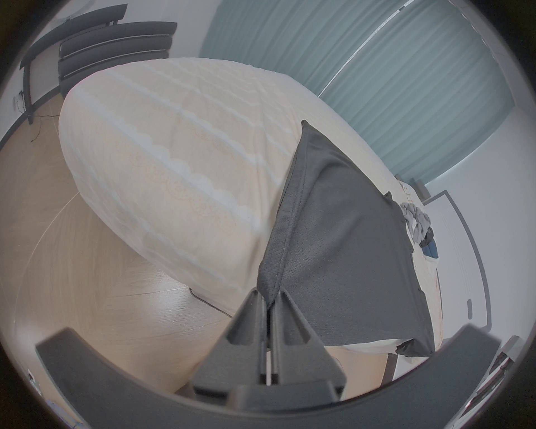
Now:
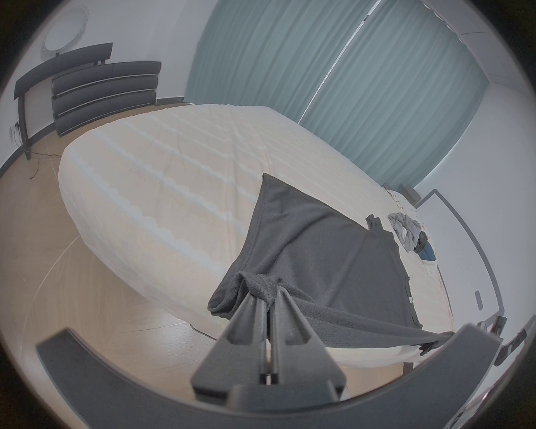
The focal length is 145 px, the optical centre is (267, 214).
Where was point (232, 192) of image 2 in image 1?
[261, 137]
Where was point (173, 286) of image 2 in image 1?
[182, 234]
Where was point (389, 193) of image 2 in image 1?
[401, 184]
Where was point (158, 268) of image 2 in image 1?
[165, 208]
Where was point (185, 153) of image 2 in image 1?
[207, 93]
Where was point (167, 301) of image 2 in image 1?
[171, 257]
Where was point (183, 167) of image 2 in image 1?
[205, 104]
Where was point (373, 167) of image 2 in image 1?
[388, 155]
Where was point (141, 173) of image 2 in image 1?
[155, 104]
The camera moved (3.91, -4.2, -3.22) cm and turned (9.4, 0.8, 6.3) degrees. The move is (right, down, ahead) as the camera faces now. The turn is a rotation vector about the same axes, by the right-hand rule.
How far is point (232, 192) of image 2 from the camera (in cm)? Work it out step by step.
Match in image 1: (261, 137)
Lens distortion: too large to triangulate
Depth by eye ≈ 25.8 cm
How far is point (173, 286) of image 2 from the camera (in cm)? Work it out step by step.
Match in image 1: (182, 234)
Lens distortion: too large to triangulate
Depth by eye ≈ 14.6 cm
